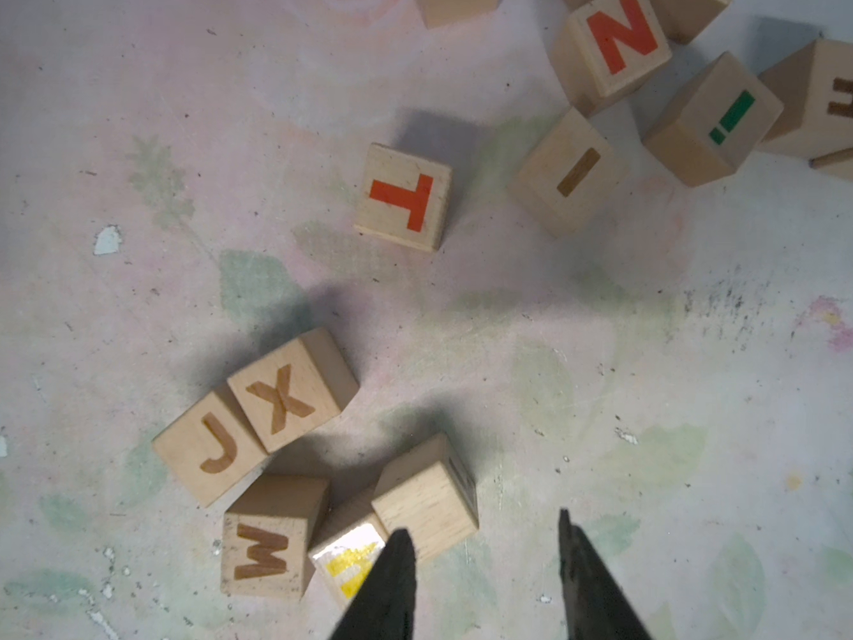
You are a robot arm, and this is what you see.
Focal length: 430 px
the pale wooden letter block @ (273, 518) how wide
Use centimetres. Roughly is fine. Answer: Approximately 3 centimetres.
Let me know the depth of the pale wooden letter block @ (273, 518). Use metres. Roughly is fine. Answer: Approximately 0.16 metres.
